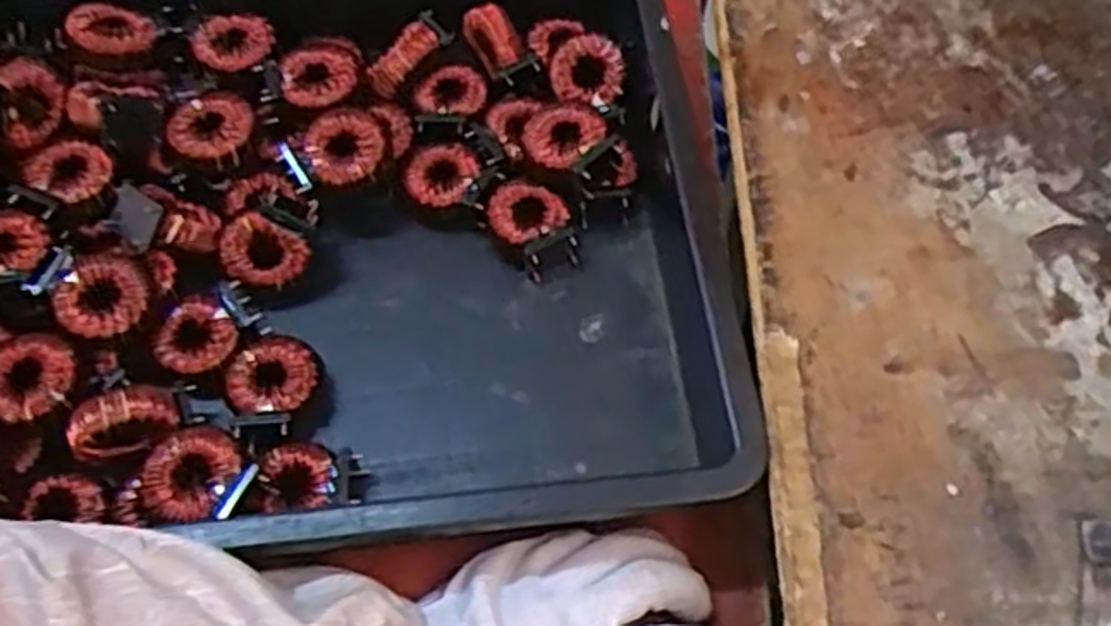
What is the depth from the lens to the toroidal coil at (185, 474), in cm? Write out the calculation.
Opposite edges: (140, 470), (240, 470)
Real size across the view ≈ 4.9 cm
Size in the image = 240 - 140 = 100 px
Focal length ≈ 990 px
Distance = focal length * real size / size in the image = 990 * 4.9 / 100 = 48.5 cm
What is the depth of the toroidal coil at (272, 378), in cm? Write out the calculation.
Opposite edges: (223, 374), (320, 375)
Real size across the view ≈ 5.3 cm
Size in the image = sqrt((320 - 223)^2 + (375 - 374)^2) = 97 px
Distance = focal length * real size / size in the image = 990 * 5.3 / 97 = 54.1 cm
